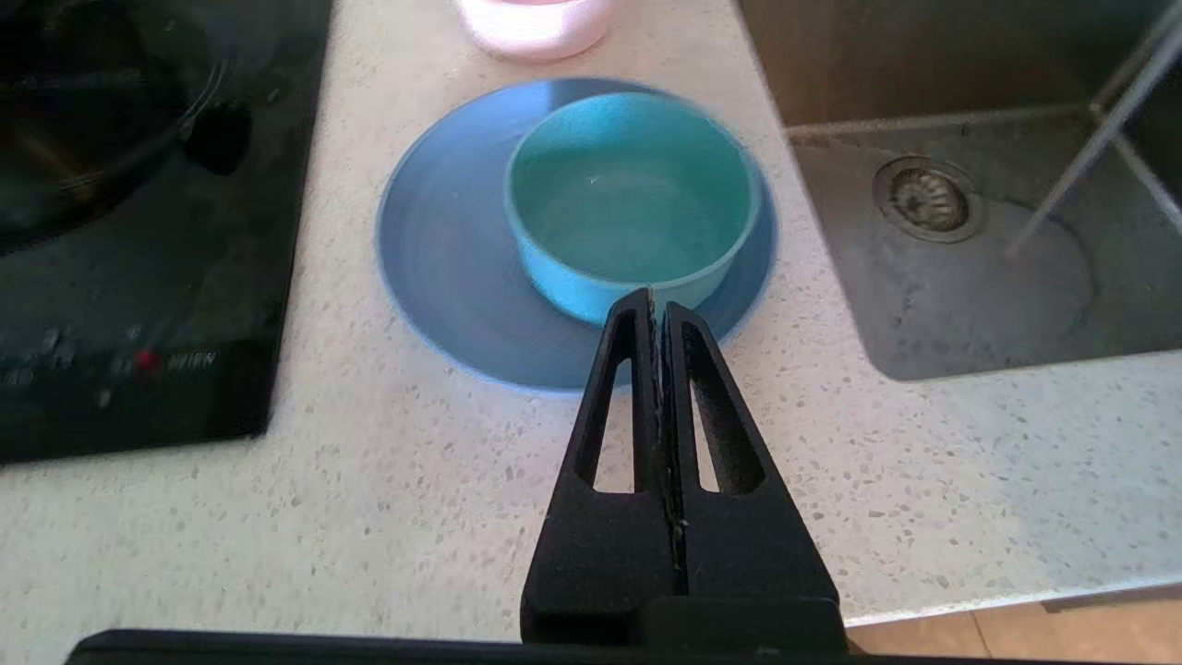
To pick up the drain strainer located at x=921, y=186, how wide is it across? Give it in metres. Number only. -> 0.106
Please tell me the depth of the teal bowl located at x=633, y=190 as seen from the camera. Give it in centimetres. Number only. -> 32.8
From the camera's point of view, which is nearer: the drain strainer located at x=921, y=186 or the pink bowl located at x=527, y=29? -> pink bowl
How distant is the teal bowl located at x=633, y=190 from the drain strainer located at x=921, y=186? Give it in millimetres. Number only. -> 468
